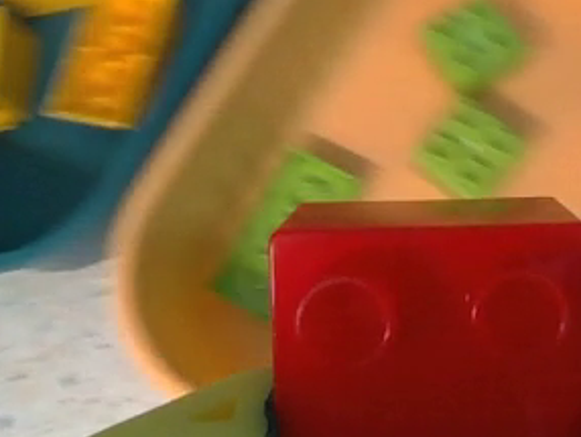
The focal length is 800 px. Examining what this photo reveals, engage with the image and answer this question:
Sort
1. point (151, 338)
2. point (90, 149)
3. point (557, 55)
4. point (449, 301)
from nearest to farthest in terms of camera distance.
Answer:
point (449, 301) → point (151, 338) → point (557, 55) → point (90, 149)

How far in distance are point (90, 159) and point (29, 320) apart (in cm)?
6.7

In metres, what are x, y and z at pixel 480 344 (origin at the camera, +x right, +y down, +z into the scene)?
(0.019, 0.012, 0.078)

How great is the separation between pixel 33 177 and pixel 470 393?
11.76 inches

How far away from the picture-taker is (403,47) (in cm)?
33.0

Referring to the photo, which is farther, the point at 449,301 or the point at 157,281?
the point at 157,281

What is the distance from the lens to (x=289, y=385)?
3.26 inches

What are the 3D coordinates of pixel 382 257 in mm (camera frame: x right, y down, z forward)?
(9, 4, 79)

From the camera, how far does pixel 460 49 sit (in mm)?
304

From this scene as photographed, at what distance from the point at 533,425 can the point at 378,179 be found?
244 millimetres

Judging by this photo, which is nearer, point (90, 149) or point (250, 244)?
point (250, 244)

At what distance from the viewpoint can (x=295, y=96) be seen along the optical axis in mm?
324

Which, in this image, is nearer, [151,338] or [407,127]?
[151,338]

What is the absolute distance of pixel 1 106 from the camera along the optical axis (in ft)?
1.12

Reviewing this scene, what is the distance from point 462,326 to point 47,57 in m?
0.32

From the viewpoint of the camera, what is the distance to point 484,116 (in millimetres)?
298

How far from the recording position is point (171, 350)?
27.0 cm

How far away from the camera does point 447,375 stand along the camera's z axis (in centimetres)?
7.9

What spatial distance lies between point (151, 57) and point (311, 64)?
0.07 m

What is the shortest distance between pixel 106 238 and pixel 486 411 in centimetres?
23.6

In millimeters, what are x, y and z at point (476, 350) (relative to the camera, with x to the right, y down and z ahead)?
(18, 13, 78)

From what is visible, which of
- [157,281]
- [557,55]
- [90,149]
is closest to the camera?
[157,281]

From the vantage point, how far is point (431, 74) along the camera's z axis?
1.066 ft
